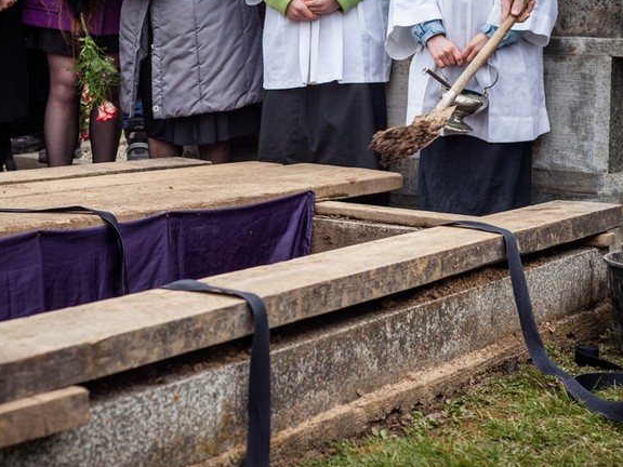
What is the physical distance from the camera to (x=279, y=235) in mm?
4236

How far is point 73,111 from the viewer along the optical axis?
557 centimetres

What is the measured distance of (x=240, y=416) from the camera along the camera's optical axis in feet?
8.94

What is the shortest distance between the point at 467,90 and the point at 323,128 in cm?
90

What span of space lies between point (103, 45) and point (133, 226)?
2130 mm

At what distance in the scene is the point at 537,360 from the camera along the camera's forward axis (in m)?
3.49

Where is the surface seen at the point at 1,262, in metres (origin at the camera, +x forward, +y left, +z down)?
(3.38, 0.92, 0.09)

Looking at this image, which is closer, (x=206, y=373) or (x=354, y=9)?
(x=206, y=373)

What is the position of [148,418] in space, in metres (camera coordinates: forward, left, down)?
(2.46, 0.35, 0.40)

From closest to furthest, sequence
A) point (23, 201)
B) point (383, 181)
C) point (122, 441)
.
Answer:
point (122, 441) → point (23, 201) → point (383, 181)

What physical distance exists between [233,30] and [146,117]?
634 mm

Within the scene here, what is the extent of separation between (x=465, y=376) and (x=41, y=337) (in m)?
1.56

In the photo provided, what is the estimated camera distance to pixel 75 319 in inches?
96.4

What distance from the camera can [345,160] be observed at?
5.24m

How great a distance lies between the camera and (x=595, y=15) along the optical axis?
16.0 feet

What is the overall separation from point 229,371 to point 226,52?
2.90 meters

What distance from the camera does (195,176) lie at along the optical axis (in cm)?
465

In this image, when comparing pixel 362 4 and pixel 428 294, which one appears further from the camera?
pixel 362 4

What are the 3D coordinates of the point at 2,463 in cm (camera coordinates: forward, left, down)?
(216, 59, 44)

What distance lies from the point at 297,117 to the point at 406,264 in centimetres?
223

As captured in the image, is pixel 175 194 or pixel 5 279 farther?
pixel 175 194

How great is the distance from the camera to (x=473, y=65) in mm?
4300

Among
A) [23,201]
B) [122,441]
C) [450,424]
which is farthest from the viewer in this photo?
[23,201]
